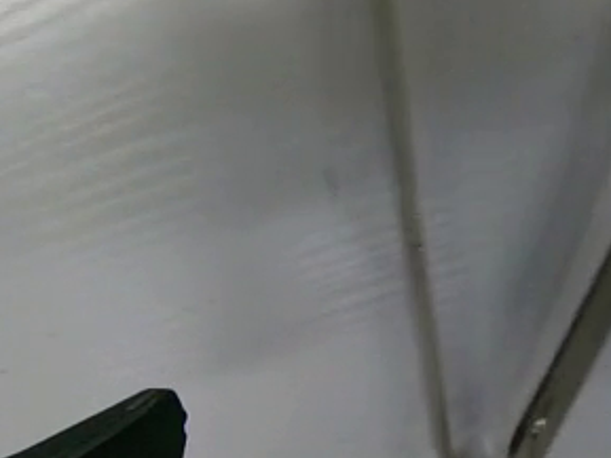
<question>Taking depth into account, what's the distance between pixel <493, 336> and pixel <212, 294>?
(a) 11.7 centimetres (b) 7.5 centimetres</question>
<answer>(b)</answer>
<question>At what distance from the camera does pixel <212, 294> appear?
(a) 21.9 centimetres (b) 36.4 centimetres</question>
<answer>(a)</answer>
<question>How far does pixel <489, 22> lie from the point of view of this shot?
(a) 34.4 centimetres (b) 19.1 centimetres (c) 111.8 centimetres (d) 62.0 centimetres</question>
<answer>(b)</answer>
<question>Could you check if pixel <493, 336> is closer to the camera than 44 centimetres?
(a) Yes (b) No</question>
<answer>(a)</answer>
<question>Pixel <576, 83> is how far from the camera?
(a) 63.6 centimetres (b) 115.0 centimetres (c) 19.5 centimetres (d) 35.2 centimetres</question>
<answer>(c)</answer>
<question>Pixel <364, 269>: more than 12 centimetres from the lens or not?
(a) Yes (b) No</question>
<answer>(a)</answer>
